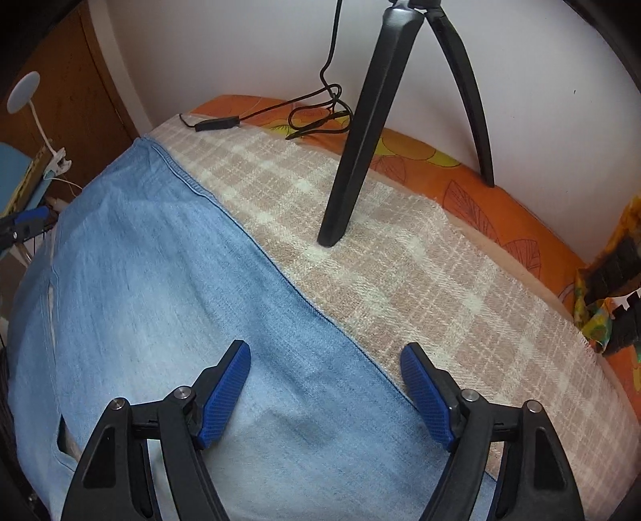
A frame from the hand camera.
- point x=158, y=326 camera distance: 11.5 cm
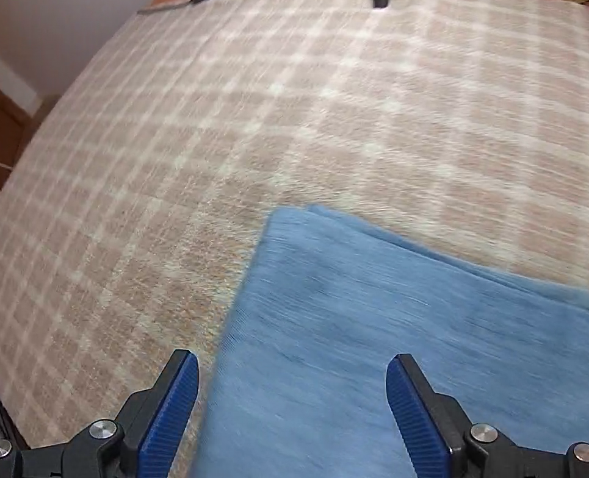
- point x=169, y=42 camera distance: 39.0 cm
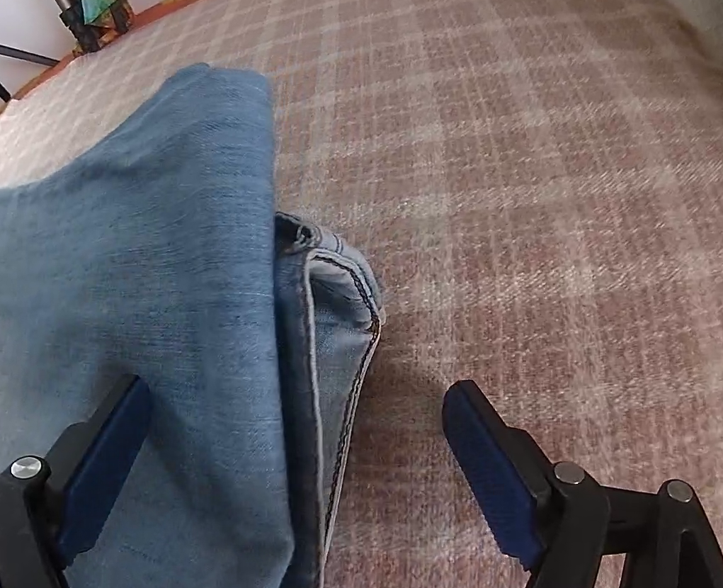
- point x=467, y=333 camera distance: 13.7 cm
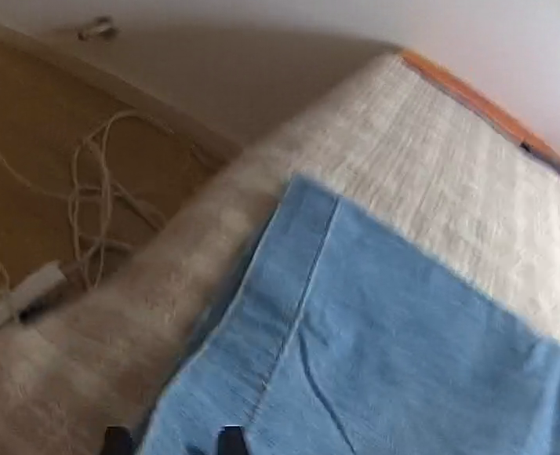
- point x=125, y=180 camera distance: 75.7 cm
